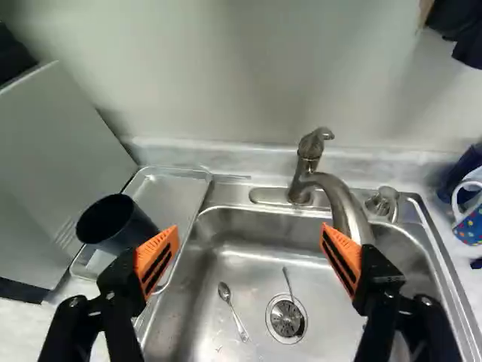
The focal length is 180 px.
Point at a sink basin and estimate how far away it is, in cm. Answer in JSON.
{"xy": [248, 265], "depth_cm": 57.0}
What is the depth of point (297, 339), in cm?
45.1
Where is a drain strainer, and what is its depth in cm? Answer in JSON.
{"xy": [287, 317], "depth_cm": 48.3}
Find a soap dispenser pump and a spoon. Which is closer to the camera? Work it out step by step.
Soap dispenser pump: at (383, 202), depth ~ 42.3 cm
Spoon: at (233, 309), depth ~ 50.1 cm
Depths: 42.3 < 50.1
Closer: soap dispenser pump
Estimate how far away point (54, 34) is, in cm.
34.8
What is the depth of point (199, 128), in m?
0.48
